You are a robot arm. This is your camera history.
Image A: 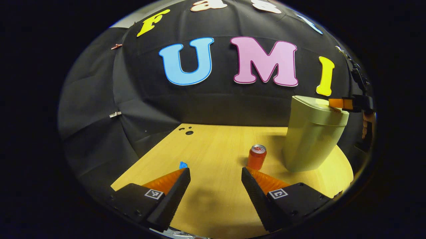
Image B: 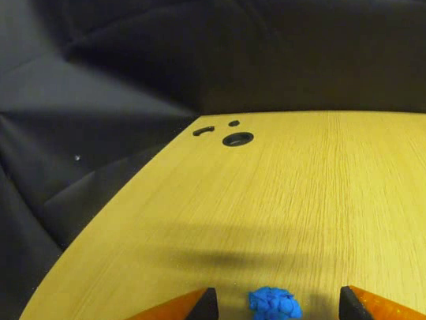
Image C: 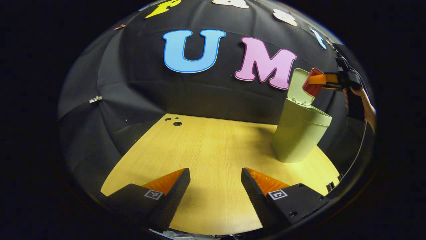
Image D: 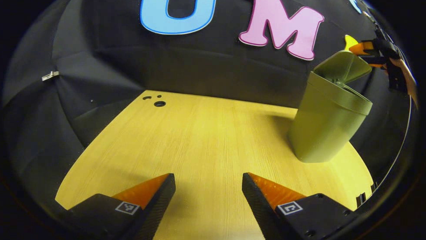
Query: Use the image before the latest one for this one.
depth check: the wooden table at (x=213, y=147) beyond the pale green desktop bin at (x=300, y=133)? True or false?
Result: True
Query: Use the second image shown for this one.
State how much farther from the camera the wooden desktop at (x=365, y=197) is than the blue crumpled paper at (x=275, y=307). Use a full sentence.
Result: Depth-wise, the wooden desktop at (x=365, y=197) exceeds the blue crumpled paper at (x=275, y=307) by 8.9cm.
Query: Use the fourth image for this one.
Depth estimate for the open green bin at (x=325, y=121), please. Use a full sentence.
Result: Seen from the camera, the open green bin at (x=325, y=121) lies at a depth of 28.0cm.
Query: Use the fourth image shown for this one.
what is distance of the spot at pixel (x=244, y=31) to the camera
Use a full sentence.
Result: The depth of the spot at pixel (x=244, y=31) is 41.4cm.
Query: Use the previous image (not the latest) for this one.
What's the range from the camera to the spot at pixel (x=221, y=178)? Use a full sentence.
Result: The estimated depth of the spot at pixel (x=221, y=178) from the camera is 31.5cm.
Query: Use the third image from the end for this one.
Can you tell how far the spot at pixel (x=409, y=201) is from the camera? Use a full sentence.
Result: The image puts the spot at pixel (x=409, y=201) at a depth of 20.0cm.
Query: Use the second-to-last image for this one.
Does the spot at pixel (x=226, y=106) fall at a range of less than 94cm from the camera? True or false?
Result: True
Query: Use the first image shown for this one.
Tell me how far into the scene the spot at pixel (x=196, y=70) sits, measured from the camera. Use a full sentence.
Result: The estimated depth of the spot at pixel (x=196, y=70) from the camera is 50.3cm.
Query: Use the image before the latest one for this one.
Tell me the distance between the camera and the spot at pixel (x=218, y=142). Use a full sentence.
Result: From the lens, the spot at pixel (x=218, y=142) is about 51.1cm away.
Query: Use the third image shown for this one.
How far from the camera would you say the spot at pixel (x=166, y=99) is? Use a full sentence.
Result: From where the picture was taken, the spot at pixel (x=166, y=99) is about 62.7cm away.
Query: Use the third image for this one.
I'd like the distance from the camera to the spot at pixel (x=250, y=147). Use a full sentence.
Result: From where the picture was taken, the spot at pixel (x=250, y=147) is about 49.0cm away.
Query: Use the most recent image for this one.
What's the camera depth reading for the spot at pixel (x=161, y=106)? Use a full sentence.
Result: The spot at pixel (x=161, y=106) appears at a camera distance of 57.7cm.
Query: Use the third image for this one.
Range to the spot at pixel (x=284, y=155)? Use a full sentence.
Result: The z-distance from the camera to the spot at pixel (x=284, y=155) is 37.1cm.
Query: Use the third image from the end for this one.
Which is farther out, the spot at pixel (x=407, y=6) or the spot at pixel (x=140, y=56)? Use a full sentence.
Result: Comparing the spot at pixel (x=407, y=6) with the spot at pixel (x=140, y=56), the object at greater depth is the spot at pixel (x=140, y=56).
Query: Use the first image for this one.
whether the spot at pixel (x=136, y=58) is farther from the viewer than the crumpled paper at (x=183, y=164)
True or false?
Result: True
